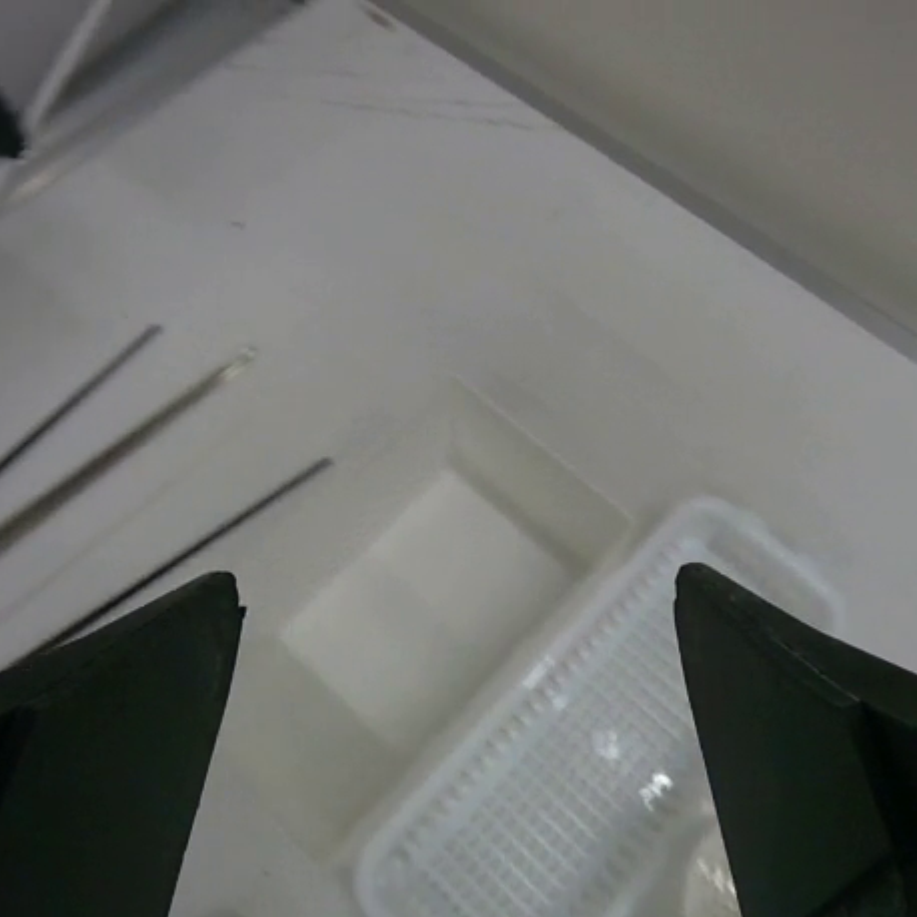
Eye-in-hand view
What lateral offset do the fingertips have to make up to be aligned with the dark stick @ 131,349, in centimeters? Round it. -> Should be 22 cm to the left.
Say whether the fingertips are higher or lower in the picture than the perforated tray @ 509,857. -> In the picture, the fingertips appear higher than the perforated tray @ 509,857.
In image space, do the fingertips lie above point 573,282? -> No.
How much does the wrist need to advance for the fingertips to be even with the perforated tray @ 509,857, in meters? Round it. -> 0.03 m.
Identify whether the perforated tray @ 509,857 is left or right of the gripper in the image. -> For the perforated tray @ 509,857, it's right.
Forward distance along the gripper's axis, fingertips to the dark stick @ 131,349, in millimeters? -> 317 mm in the pointing direction.
